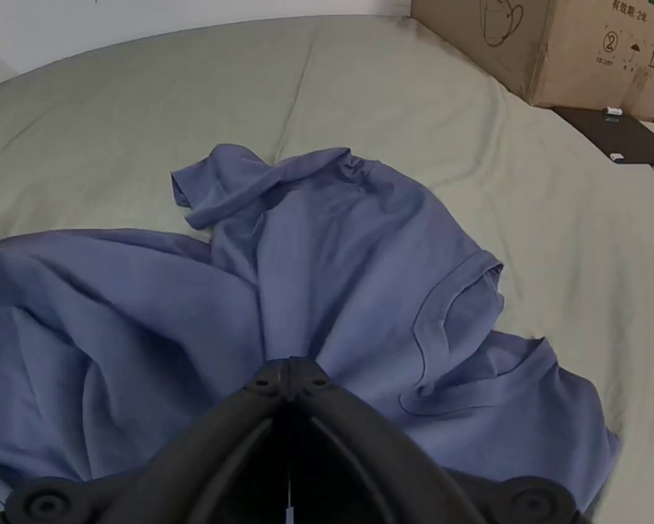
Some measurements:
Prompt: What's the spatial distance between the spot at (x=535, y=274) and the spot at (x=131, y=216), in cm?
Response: 36.9cm.

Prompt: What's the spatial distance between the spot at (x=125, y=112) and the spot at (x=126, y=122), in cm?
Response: 3.7cm.

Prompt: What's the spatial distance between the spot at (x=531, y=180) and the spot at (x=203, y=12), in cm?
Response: 90.9cm.

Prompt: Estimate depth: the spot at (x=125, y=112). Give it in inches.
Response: 17.1in.

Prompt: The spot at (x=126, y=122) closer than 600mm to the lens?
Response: Yes.

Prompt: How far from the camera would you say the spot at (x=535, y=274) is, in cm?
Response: 26.9cm.

